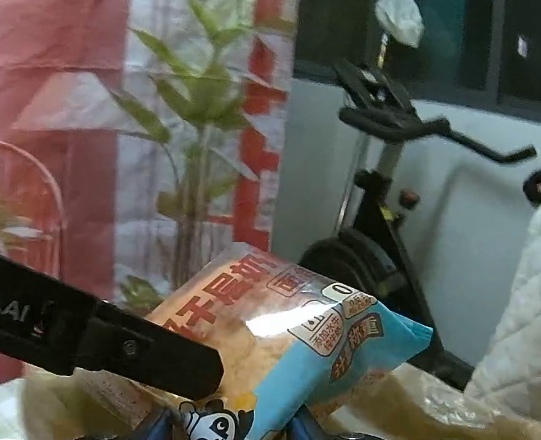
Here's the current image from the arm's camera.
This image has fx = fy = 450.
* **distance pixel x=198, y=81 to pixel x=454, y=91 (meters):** 0.96
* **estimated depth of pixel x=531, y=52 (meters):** 1.33
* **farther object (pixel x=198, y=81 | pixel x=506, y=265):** pixel x=506, y=265
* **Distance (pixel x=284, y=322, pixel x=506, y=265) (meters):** 1.24
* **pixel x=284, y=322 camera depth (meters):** 0.14
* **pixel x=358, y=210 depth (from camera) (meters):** 1.33
